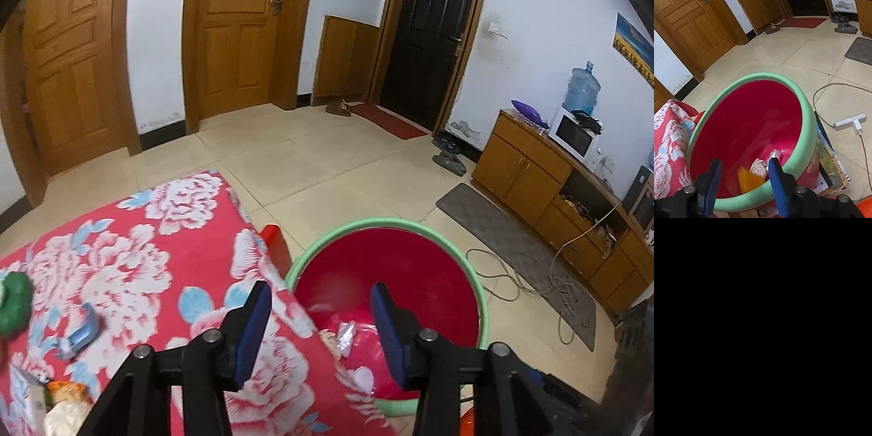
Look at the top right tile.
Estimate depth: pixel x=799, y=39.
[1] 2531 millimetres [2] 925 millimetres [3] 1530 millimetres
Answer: [3] 1530 millimetres
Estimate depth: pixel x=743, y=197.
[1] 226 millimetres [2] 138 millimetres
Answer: [2] 138 millimetres
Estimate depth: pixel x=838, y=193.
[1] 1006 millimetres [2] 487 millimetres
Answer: [2] 487 millimetres
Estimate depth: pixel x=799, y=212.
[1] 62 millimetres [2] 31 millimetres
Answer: [1] 62 millimetres
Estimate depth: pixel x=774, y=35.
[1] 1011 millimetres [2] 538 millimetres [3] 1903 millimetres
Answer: [3] 1903 millimetres
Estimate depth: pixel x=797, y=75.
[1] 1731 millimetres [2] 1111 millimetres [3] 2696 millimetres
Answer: [2] 1111 millimetres
